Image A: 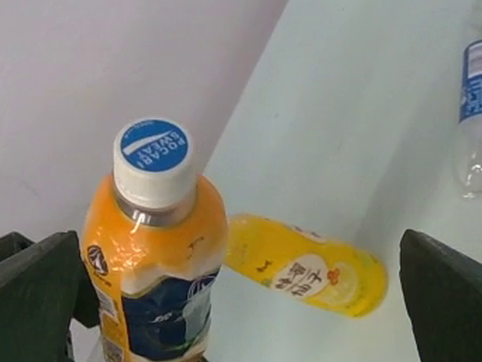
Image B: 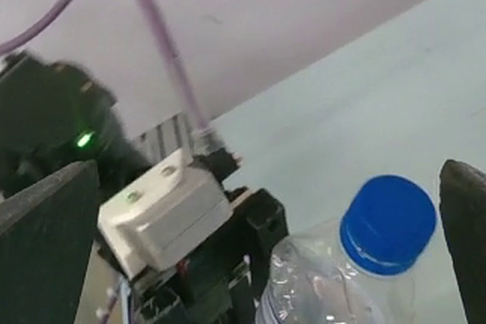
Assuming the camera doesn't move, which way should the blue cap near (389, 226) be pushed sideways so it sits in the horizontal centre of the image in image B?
left
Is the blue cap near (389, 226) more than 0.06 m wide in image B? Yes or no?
no
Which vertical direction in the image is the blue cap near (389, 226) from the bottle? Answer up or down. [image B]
up
